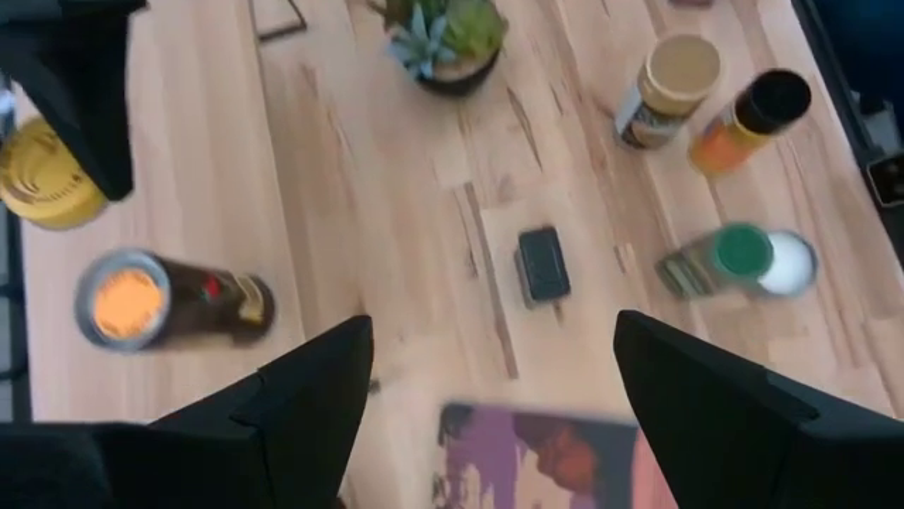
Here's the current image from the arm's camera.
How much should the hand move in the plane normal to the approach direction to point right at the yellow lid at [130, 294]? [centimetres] left 16.0 centimetres and down 3.1 centimetres
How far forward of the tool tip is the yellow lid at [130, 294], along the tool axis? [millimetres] 93 millimetres
